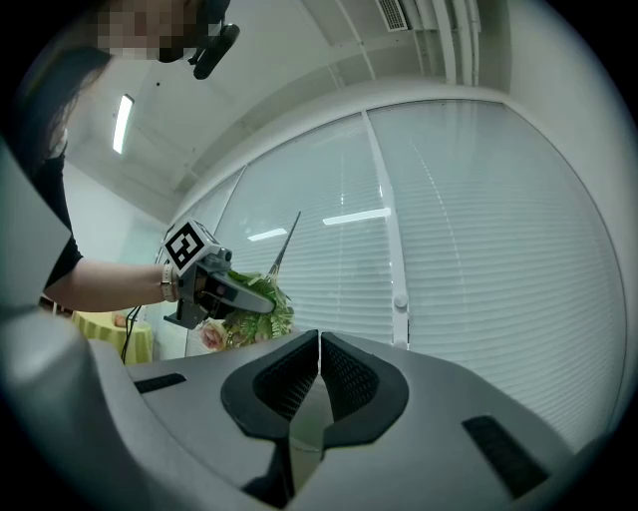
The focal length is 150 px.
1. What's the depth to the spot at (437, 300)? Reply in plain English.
About 30.2 cm from the camera.
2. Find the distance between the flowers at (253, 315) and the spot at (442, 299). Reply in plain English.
Looks like 40.7 cm.
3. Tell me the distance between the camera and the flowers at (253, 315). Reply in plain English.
21.4 cm or so.
